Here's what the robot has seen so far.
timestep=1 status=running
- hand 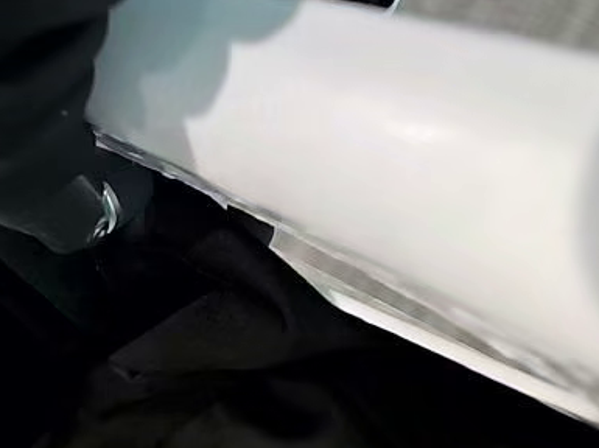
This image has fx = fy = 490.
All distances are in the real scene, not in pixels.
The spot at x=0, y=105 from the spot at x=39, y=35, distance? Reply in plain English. The direct distance between the spot at x=0, y=105 and the spot at x=39, y=35 works out to 11 mm.
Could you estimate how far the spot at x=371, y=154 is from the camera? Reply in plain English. The distance between the camera and the spot at x=371, y=154 comes out to 69 mm.
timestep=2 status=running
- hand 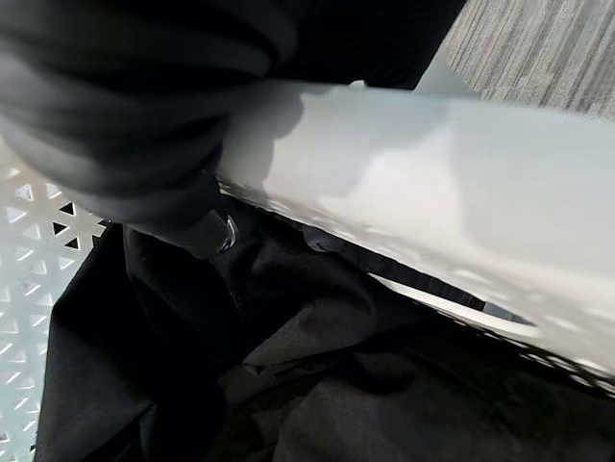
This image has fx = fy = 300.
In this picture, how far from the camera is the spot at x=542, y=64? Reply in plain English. The depth of the spot at x=542, y=64 is 696 mm.
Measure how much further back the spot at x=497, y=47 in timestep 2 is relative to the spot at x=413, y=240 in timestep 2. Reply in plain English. The extra depth of the spot at x=497, y=47 in timestep 2 over the spot at x=413, y=240 in timestep 2 is 732 mm.
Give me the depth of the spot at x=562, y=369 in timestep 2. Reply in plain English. Seen from the camera, the spot at x=562, y=369 in timestep 2 lies at a depth of 82 mm.
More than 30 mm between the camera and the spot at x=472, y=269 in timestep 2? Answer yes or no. yes
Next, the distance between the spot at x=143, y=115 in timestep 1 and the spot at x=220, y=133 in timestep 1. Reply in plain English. The spot at x=143, y=115 in timestep 1 and the spot at x=220, y=133 in timestep 1 are 15 mm apart.
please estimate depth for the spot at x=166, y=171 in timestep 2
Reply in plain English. The distance from the camera to the spot at x=166, y=171 in timestep 2 is 70 mm.
